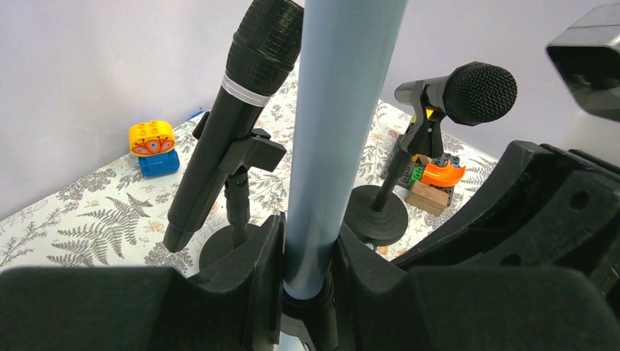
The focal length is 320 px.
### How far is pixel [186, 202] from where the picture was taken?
10 inches

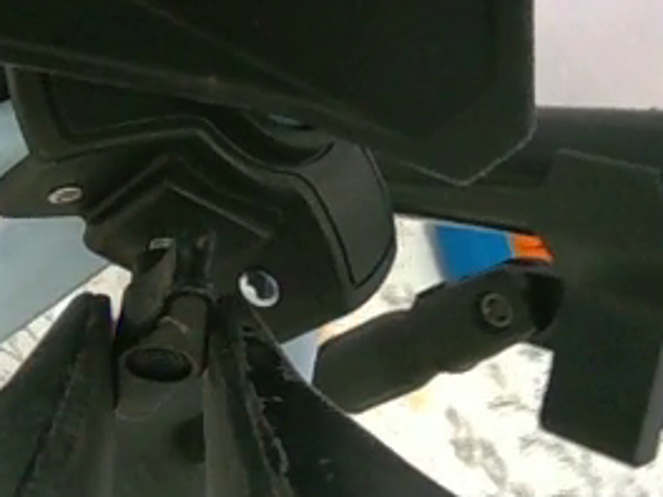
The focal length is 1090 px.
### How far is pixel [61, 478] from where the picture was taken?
3 inches

